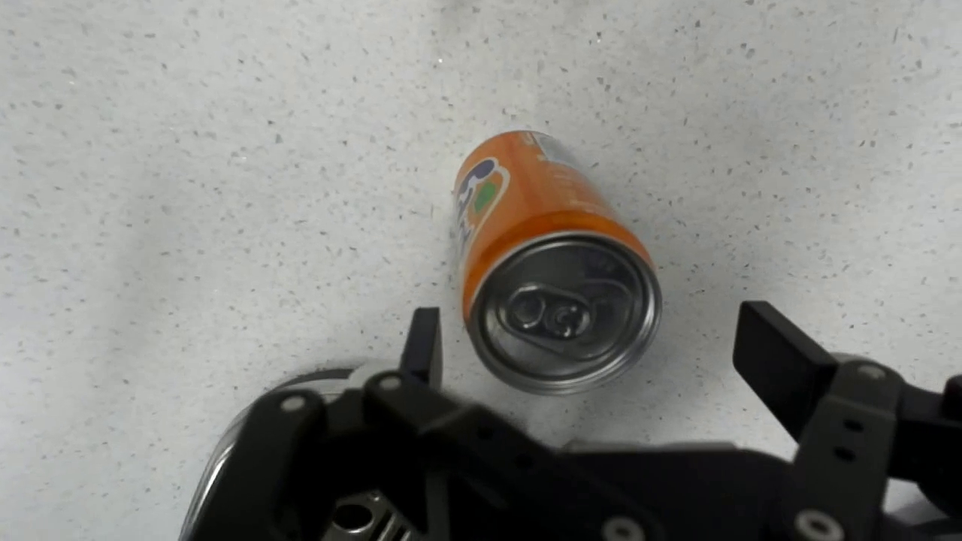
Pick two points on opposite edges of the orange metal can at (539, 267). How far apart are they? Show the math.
Physical span ≈ 5.2 cm
Opposite edges: (466, 326), (612, 210)
Span in pixels = sqrt((612 - 466)^2 + (326 - 210)^2) = 186 px
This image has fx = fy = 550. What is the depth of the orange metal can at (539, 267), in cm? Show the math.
Distance = focal length * physical span / span in pixels = 550 * 5.2 / 186 = 15.4 cm
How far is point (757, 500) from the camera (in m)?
0.08
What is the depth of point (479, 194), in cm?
18.3
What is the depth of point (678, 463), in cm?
9.0
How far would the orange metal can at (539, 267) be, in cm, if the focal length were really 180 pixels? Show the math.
Distance = focal length * physical span / span in pixels = 180 * 5.2 / 186 = 5.0 cm
